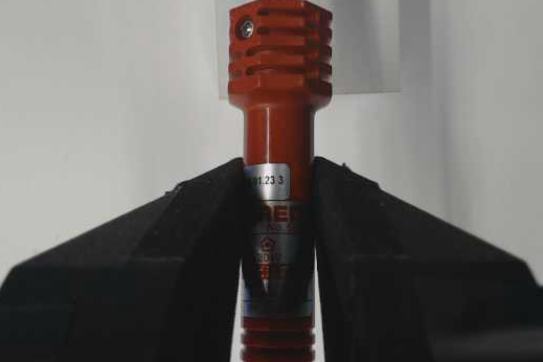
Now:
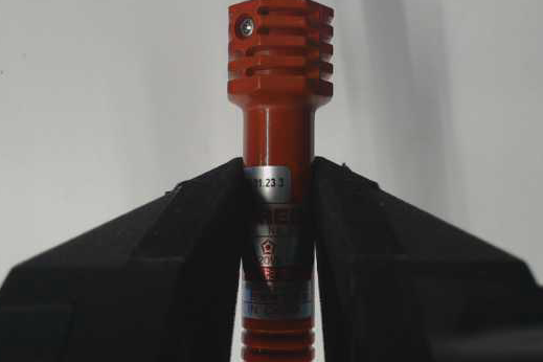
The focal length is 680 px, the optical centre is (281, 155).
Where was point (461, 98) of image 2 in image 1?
hidden
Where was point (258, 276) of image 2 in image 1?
moved
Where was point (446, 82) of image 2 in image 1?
hidden
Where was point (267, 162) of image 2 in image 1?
moved
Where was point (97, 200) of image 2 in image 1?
out of view
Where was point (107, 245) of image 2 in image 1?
on the gripper
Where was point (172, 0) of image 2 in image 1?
hidden
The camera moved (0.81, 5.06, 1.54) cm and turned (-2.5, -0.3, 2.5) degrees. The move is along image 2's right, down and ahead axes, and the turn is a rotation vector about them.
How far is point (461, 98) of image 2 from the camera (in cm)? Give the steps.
Same point in image 1: hidden, so can't triangulate
Depth by eye ≈ 21.4 cm
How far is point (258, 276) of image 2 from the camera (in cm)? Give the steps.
Same point in image 1: it moved, so can't triangulate
Depth by eye ≈ 14.8 cm
